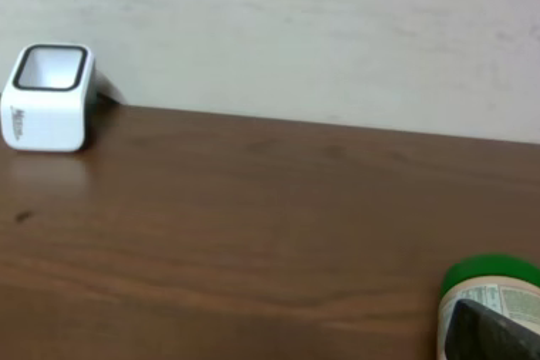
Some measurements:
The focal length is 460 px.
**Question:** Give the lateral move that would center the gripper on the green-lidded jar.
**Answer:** right: 17.0 cm

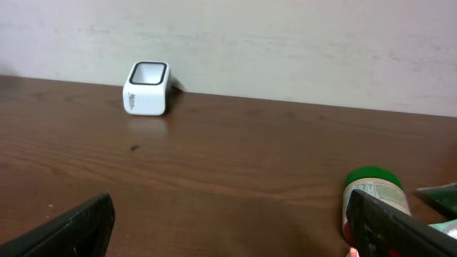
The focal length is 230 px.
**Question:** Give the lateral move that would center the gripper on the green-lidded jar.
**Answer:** right: 17.0 cm

